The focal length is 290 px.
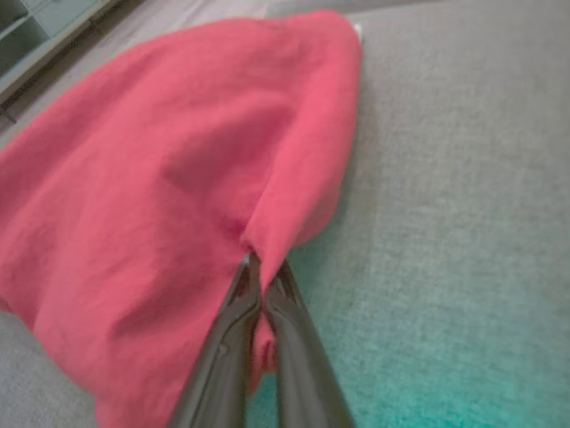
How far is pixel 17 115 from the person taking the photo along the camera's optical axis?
1.578 m

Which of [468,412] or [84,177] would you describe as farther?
[84,177]

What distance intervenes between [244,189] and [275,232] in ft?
0.088

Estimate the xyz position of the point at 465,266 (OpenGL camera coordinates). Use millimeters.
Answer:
(61, -18, -102)

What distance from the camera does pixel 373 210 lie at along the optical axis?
125 mm

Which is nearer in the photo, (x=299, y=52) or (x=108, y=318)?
(x=108, y=318)

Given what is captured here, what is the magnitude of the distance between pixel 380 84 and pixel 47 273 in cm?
19.5

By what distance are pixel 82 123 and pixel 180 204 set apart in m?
0.080

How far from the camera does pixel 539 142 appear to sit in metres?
0.123

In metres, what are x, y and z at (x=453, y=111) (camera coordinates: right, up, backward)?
(0.078, 0.048, -0.146)

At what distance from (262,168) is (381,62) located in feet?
0.407

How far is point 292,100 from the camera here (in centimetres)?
13.0

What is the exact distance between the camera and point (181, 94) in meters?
0.119

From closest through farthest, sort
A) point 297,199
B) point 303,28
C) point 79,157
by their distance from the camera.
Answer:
point 297,199 < point 79,157 < point 303,28

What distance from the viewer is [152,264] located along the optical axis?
0.287 feet

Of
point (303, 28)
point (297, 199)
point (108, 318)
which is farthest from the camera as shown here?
point (303, 28)

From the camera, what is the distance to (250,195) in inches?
4.45

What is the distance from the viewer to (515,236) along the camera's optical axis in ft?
0.339

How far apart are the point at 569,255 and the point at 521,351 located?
36mm

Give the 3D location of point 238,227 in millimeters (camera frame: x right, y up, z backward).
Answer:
(-17, -5, -108)

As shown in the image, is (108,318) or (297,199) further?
(297,199)

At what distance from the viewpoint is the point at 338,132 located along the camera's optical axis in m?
0.120
